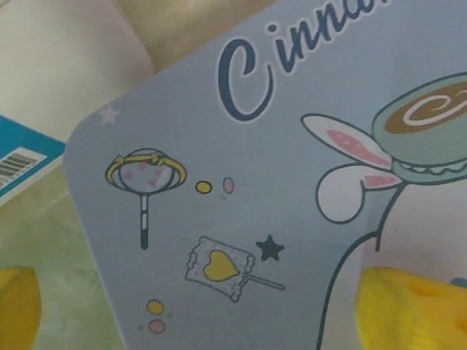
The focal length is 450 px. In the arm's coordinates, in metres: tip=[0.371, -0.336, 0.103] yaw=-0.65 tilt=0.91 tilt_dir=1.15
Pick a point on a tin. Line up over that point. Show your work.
Tin: pixel (341, 134)
Where the gripper would land: (209, 264)
Error right in the image ≈ 0.032 m
Error up in the image ≈ 0.029 m
Image right, in the arm's axes = (cos(yaw), sin(yaw)) = (cos(-0.65), sin(-0.65)) = (0.796, -0.605)
Image up, in the arm's axes = (-sin(yaw), cos(yaw)) = (0.605, 0.796)
Move = error right · image right + error up · image up = 0.032 · (0.796, -0.605) + 0.029 · (0.605, 0.796) = (0.043, 0.004) m
Target = tip + move = (0.371, -0.336) + (0.043, 0.004) = (0.414, -0.332) m
Length of the move = √(0.043² + 0.004²) = 0.043 m
Lined up before the move (within 0.02 m)? 0.043 ≥ 0.02, so no
